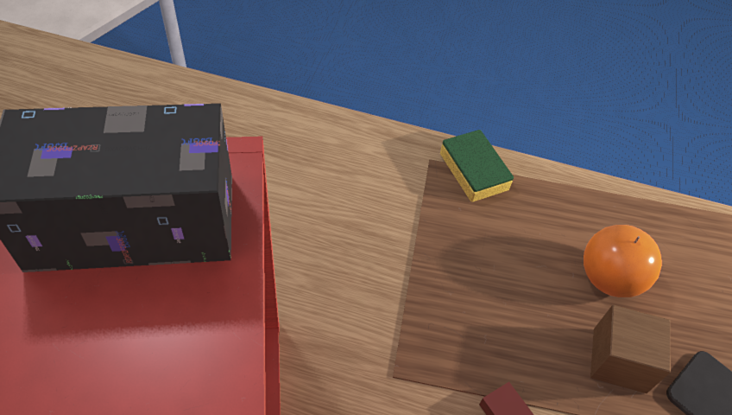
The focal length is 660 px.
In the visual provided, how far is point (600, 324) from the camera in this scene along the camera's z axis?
27.34 inches

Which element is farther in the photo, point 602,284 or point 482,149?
point 482,149

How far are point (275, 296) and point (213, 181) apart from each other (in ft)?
0.95

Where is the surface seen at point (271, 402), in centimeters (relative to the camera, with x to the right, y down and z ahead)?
(-9.1, 18.7, 63.2)

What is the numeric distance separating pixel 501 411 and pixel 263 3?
5.457 ft

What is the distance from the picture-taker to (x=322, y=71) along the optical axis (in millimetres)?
1847

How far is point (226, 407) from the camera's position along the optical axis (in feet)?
1.15

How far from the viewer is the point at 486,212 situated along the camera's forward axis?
80.1cm

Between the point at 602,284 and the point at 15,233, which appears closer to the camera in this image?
the point at 15,233

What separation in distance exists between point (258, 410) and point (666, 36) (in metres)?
2.07

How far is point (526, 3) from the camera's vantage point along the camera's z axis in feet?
6.89

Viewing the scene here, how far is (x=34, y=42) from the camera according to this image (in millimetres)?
929

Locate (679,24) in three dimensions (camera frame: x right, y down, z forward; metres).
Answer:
(0.997, -0.580, 2.086)

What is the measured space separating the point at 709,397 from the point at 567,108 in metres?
1.26

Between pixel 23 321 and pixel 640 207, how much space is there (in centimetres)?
70.5

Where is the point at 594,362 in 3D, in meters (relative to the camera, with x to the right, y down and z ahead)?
(0.237, 0.161, 0.681)

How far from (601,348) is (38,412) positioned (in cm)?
52.7

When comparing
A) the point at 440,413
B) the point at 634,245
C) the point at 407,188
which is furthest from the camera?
the point at 407,188

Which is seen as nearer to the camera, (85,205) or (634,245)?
(85,205)

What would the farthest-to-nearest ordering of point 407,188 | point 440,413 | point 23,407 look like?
point 407,188
point 440,413
point 23,407

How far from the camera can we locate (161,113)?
0.38 m

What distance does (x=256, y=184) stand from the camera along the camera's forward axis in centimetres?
43.9

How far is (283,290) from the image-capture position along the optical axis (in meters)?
0.72
